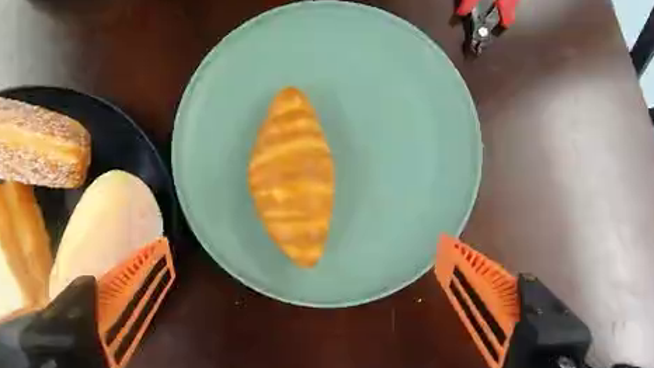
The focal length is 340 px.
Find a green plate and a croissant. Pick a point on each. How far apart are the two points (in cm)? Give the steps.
Green plate: pixel (410, 117), depth ~ 29.2 cm
Croissant: pixel (294, 177), depth ~ 24.9 cm
Difference in the image plane ~ 11.3 cm
Depth difference = 29.2 - 24.9 = 4.3 cm
Total distance = sqrt(difference in the image plane**2 + depth difference**2) = sqrt(11.3**2 + 4.3**2) = 12.1 cm
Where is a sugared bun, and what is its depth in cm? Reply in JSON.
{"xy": [4, 139], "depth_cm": 24.6}
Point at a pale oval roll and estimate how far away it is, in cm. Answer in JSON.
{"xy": [104, 225], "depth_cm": 24.1}
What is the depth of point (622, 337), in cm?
27.6
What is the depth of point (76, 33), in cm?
31.6
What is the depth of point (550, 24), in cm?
30.2
